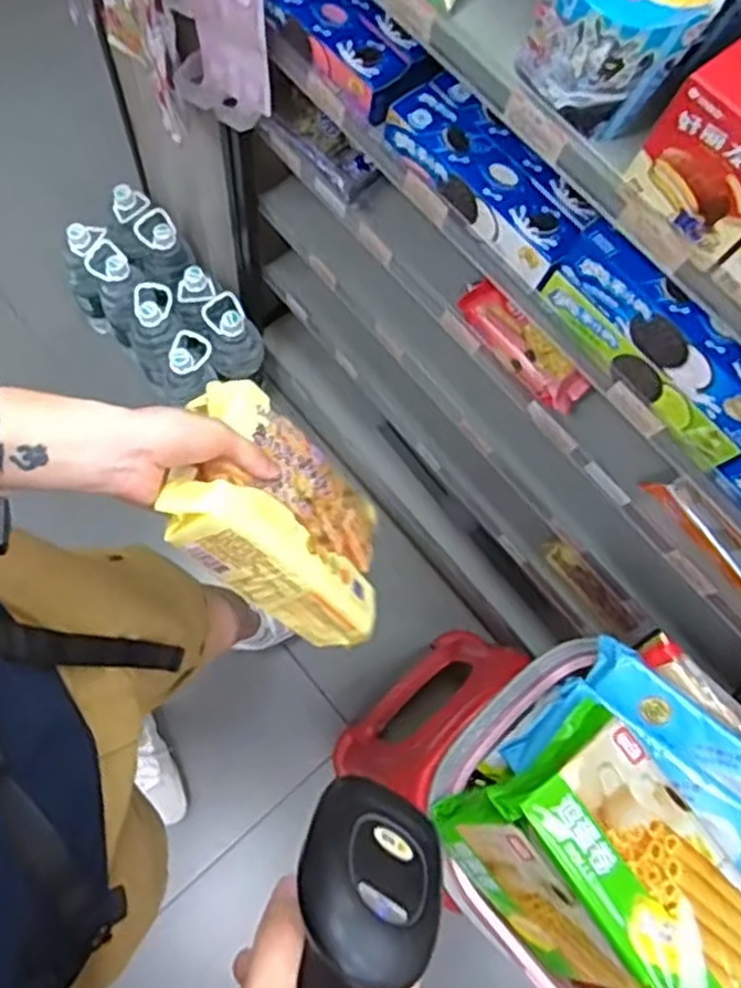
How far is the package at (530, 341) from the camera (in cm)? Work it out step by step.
Edges: (465, 292), (577, 403)
Real size ≈ 16.8 cm
Size in pixels = √((577 - 465)² + (403 - 292)²) = 158 px
Focal length ≈ 770 px
Depth = focal length · real size / size in pixels = 770 · 16.8 / 158 = 81.9 cm
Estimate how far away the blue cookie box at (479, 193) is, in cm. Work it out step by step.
Edges: (404, 94), (564, 254)
Real size ≈ 20.8 cm
Size in pixels = √((564 - 404)² + (254 - 94)²) = 226 px
Depth = focal length · real size / size in pixels = 770 · 20.8 / 226 = 70.9 cm
